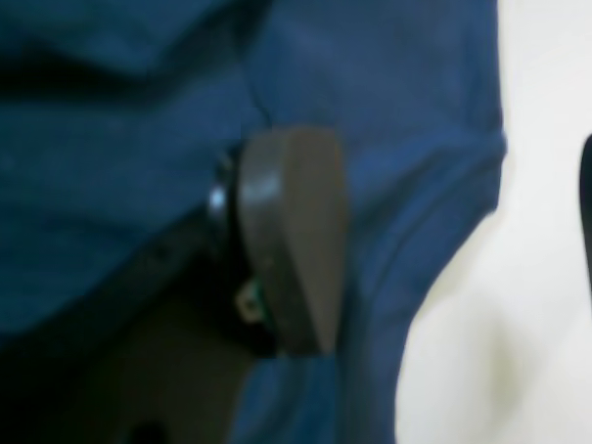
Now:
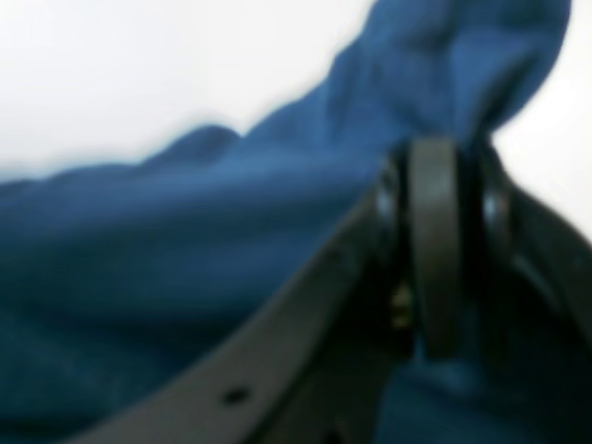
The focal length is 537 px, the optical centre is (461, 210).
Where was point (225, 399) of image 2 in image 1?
on the gripper
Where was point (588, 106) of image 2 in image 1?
out of view
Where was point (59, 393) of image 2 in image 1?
out of view
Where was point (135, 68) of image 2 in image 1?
out of view
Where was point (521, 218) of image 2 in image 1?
on the gripper
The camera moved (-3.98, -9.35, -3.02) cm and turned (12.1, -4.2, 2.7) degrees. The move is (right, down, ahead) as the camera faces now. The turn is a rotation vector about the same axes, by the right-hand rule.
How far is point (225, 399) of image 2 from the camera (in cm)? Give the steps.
Match in image 1: it moves with the camera, so can't triangulate
Depth ≈ 5.8 cm
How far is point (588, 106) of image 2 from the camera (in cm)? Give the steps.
Match in image 1: out of view, so can't triangulate
Depth ≈ 25.1 cm
